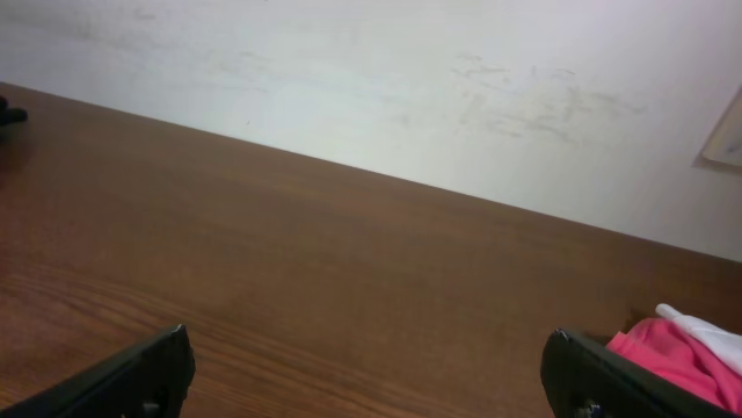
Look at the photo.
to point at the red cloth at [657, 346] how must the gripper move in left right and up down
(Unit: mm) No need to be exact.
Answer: right 270; down 191
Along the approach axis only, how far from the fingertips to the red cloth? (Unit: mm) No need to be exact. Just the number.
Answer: 194
